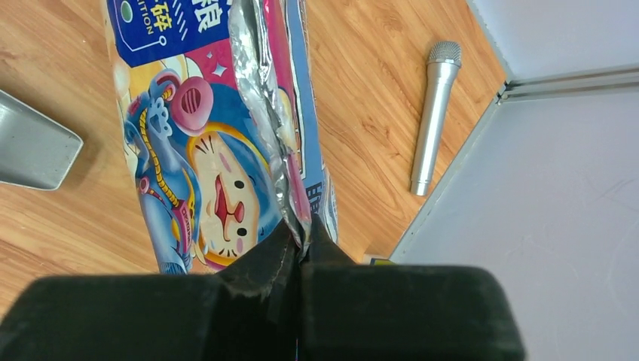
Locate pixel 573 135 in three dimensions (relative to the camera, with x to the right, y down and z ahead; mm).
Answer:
(406, -68, 504)

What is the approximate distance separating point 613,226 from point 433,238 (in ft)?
0.791

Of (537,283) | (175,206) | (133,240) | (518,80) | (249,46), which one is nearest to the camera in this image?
(249,46)

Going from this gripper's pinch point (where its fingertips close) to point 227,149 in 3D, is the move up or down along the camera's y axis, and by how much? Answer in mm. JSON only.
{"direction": "up", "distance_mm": 33}

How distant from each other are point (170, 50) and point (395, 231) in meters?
0.430

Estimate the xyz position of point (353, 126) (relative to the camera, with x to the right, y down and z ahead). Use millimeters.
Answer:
(52, -73, 457)

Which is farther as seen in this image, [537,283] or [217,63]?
[537,283]

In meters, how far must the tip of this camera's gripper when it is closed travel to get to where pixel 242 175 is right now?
0.043

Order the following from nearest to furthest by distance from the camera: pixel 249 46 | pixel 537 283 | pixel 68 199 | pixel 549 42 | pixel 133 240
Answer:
1. pixel 249 46
2. pixel 68 199
3. pixel 133 240
4. pixel 537 283
5. pixel 549 42

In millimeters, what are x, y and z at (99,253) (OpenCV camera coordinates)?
(-225, 78, 333)

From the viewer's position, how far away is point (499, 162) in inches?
22.47

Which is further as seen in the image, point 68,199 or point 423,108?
point 423,108

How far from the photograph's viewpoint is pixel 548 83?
57.9 cm

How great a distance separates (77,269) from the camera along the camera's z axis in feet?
1.070

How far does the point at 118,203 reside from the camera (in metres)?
0.336

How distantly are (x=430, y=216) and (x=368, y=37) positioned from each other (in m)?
0.338

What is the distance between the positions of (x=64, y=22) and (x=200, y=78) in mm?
232

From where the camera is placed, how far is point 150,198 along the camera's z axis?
21.2 cm

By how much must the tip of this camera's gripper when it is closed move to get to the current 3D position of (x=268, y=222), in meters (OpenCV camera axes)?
(-0.018, 0.004, 0.014)

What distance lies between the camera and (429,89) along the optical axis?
0.489 metres

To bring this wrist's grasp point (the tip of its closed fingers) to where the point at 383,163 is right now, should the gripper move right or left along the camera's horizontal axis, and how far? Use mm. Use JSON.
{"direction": "right", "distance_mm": 107}

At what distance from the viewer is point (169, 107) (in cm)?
18.6

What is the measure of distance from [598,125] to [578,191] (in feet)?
0.403

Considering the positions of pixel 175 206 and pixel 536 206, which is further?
pixel 536 206

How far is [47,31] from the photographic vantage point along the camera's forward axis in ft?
0.958

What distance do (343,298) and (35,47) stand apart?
386mm

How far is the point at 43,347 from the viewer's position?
0.097ft
